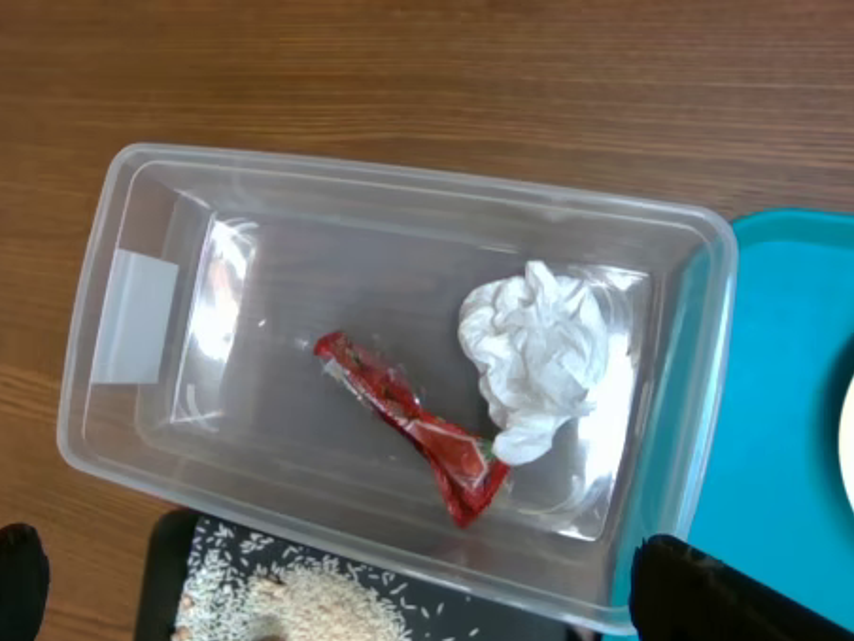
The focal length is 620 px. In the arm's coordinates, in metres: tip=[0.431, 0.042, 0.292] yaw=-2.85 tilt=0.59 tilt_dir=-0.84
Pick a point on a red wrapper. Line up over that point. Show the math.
Red wrapper: at (467, 471)
Where the gripper would land: (467, 434)
Error right in the picture ≈ 0.000 m
Error up in the picture ≈ -0.022 m
Picture right, in the arm's axes = (cos(yaw), sin(yaw)) = (cos(-2.85), sin(-2.85)) = (-0.958, -0.287)
Picture up, in the arm's axes = (-sin(yaw), cos(yaw)) = (0.287, -0.958)
Move = error right * picture right + error up * picture up = 0.000 * (-0.958, -0.287) + (-0.022) * (0.287, -0.958) = (-0.006, 0.021) m
Goal = tip + move = (0.431, 0.042) + (-0.006, 0.021) = (0.425, 0.063) m
Distance to move = sqrt((-0.006)^2 + 0.021^2) = 0.022 m
Lined up already (within 0.02 m)? 0.022 >= 0.02, so no
